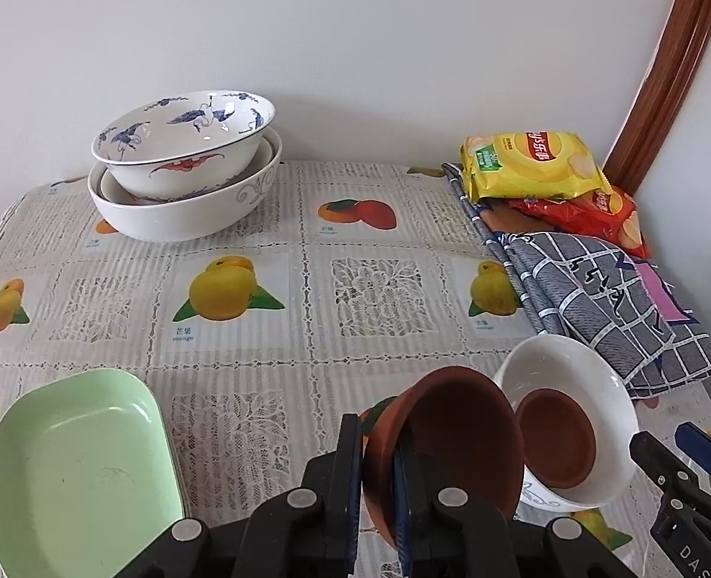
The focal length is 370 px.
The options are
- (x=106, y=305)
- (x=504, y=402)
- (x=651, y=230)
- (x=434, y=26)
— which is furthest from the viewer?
(x=651, y=230)

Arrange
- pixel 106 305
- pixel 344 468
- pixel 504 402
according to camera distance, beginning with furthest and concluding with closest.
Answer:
pixel 106 305 → pixel 504 402 → pixel 344 468

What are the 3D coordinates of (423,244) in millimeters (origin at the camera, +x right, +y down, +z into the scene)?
(69, -46, 375)

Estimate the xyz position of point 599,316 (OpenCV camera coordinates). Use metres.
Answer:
(0.203, 0.018, 0.261)

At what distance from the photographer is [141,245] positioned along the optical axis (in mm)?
321

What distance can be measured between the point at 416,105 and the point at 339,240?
240 millimetres

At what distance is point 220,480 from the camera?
0.196 metres

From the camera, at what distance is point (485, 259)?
370mm

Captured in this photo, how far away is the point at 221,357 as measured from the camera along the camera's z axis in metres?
0.255

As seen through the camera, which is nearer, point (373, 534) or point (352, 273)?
point (373, 534)

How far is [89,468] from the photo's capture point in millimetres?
169

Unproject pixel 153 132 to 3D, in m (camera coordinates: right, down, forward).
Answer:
(-0.227, -0.182, 0.348)

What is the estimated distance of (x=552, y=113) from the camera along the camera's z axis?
18.85 inches

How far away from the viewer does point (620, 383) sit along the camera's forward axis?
8.53 inches

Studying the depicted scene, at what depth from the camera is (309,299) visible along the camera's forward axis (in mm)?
302

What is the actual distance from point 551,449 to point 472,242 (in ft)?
0.816

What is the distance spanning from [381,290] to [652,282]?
1.112ft

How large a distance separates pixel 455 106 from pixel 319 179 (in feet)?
0.713

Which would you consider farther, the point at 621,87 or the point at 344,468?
the point at 621,87

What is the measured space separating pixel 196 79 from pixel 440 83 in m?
0.307

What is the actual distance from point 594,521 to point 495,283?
23.8cm

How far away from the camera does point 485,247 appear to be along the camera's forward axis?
393 mm

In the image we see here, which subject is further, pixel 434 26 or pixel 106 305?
pixel 434 26
